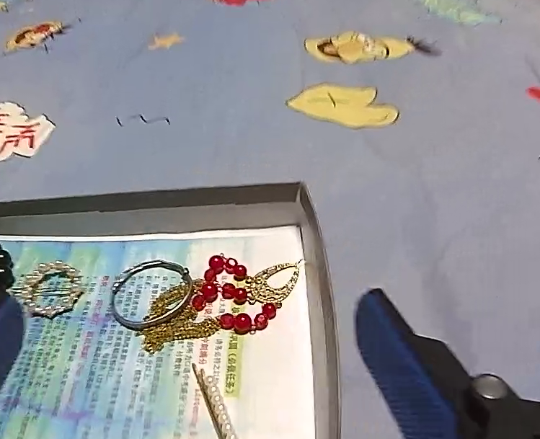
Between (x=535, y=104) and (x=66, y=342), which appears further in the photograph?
(x=535, y=104)

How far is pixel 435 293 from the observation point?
0.795ft

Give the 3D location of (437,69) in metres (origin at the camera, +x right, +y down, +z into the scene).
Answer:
(0.189, -0.156, 0.441)

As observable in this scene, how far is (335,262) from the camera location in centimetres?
26.6

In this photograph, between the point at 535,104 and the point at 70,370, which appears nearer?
the point at 70,370

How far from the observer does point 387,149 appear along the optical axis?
0.341m

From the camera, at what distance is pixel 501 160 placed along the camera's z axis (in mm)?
327

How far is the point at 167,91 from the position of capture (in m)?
0.429

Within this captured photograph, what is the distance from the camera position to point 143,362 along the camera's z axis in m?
0.221

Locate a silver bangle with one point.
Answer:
[151,295]

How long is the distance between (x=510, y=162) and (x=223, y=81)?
289 mm

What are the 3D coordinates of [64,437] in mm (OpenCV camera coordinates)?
(-96, 113, 186)

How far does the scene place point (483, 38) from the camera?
19.79 inches

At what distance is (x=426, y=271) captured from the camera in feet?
0.834

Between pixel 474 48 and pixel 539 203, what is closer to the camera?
pixel 539 203

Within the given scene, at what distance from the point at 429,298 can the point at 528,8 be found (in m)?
0.633

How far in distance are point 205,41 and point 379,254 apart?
0.379 metres

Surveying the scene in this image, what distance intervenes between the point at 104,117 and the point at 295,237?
24.2 cm
